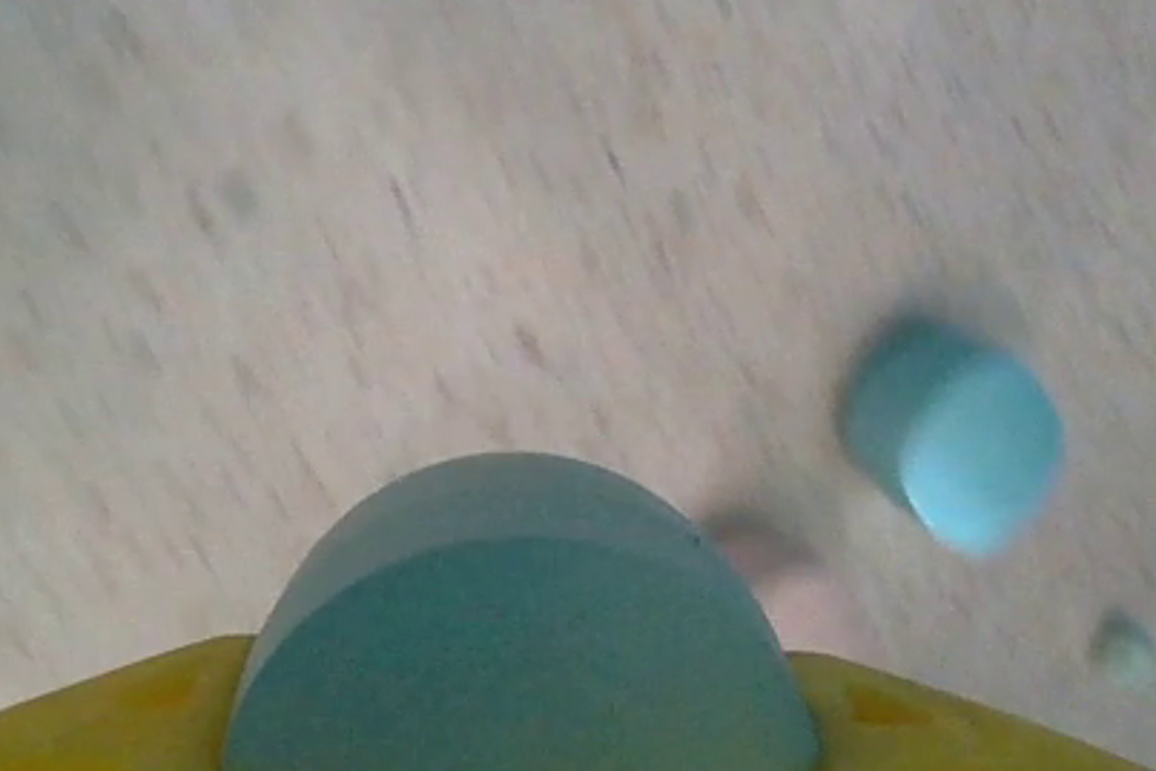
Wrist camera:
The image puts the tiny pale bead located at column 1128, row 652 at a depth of 360 millimetres.
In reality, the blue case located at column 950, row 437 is 41 millimetres wide.
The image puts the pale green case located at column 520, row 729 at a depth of 67 millimetres.
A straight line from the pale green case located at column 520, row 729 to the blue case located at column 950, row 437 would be 194 millimetres long.
